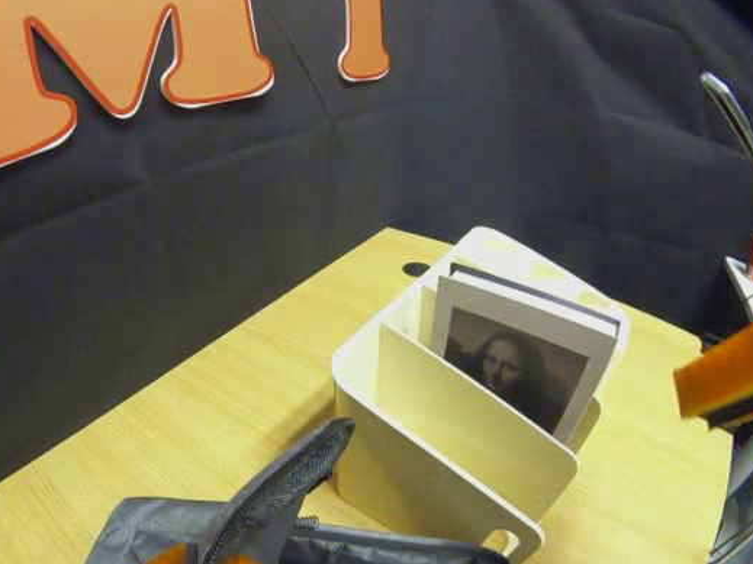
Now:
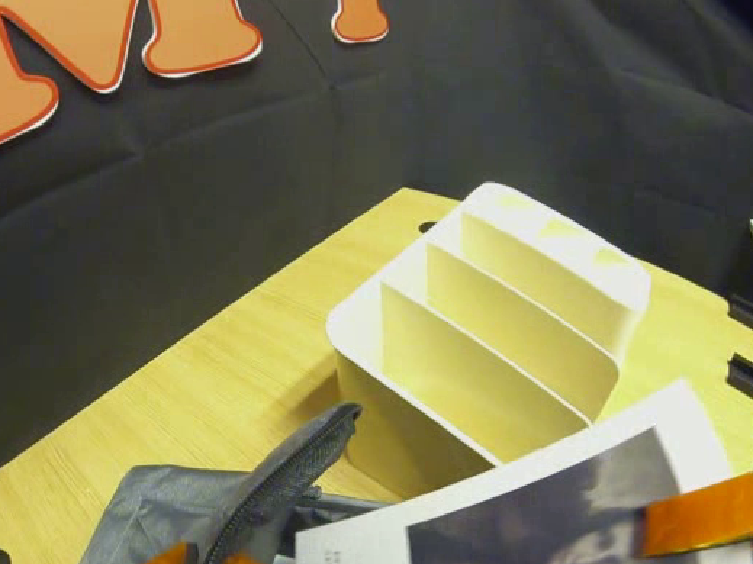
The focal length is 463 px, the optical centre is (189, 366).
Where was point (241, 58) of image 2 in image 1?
[253, 92]
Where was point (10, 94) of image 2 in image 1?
[30, 110]
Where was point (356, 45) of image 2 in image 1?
[358, 83]
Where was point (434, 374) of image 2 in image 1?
[425, 411]
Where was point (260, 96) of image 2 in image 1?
[266, 130]
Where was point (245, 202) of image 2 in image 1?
[242, 236]
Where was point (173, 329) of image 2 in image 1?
[162, 360]
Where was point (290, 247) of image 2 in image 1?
[279, 281]
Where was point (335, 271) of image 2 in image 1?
[322, 307]
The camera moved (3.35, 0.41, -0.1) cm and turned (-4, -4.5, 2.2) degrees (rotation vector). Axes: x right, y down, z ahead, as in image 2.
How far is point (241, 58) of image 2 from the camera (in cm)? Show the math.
Same point in image 1: (253, 92)
Lens distortion: too large to triangulate
Depth by eye ≈ 41.3 cm
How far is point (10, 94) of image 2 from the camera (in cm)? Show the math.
Same point in image 1: (30, 110)
Lens distortion: too large to triangulate
Depth by eye ≈ 30.5 cm
